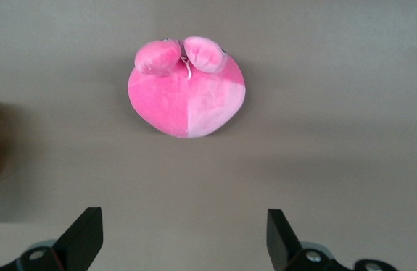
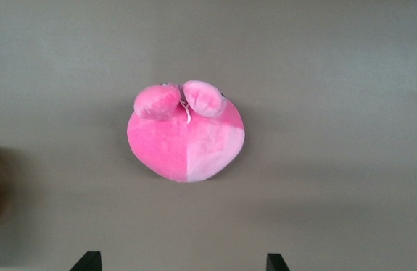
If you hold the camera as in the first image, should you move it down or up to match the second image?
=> up
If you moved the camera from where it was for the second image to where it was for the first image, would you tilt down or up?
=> down
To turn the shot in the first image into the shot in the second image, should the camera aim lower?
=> no
